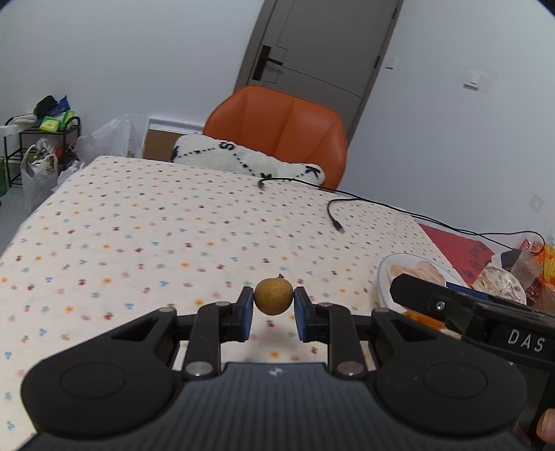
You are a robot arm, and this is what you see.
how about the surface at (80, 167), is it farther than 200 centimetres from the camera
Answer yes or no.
no
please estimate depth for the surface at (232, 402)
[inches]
1.9 inches
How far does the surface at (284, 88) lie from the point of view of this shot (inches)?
56.4 inches
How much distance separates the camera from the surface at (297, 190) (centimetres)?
48.6 centimetres
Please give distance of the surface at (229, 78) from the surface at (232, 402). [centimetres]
163.2 centimetres
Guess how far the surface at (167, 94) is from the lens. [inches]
51.4 inches
